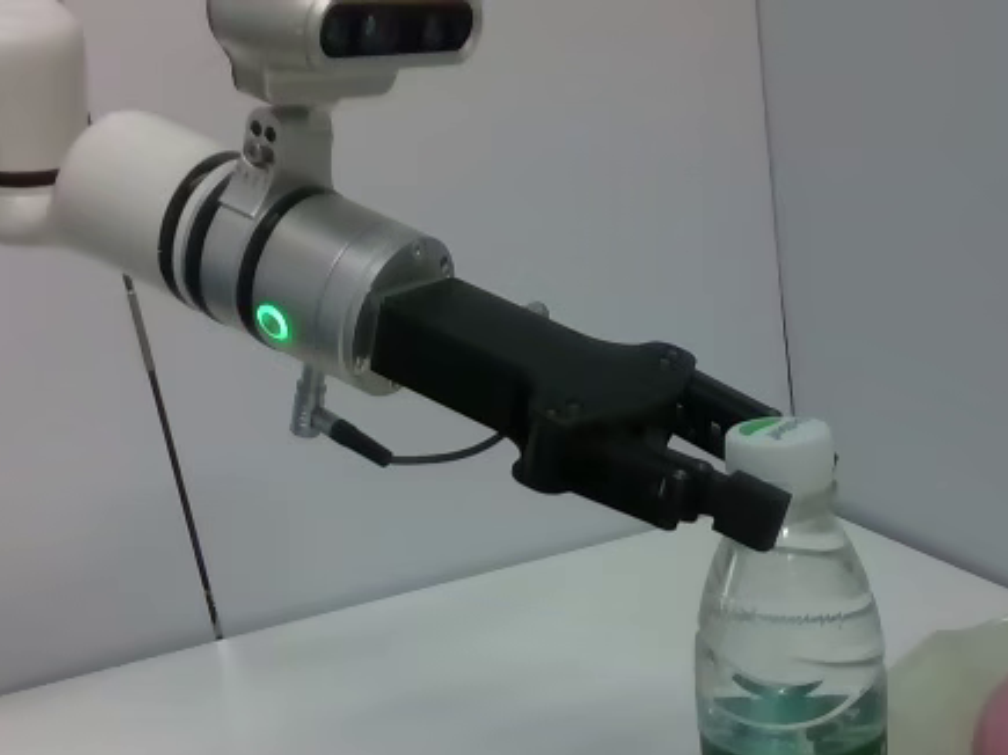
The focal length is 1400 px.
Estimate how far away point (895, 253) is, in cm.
78.6
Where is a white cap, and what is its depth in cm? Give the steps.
Location: (779, 450)
Edge pixels: (726, 457), (835, 457)
Span in the image = 835 - 726 = 109 px
Actual span ≈ 3.2 cm
Distance = focal length × actual span / span in the image = 1400 × 3.2 / 109 = 41.1 cm
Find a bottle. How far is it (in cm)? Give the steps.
Location: (789, 677)
Edge pixels: (698, 703), (883, 699)
Span in the image = √((883 - 698)² + (703 - 699)²) = 185 px
Actual span ≈ 5.7 cm
Distance = focal length × actual span / span in the image = 1400 × 5.7 / 185 = 43.1 cm
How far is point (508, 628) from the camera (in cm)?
81.6
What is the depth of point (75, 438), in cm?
80.8
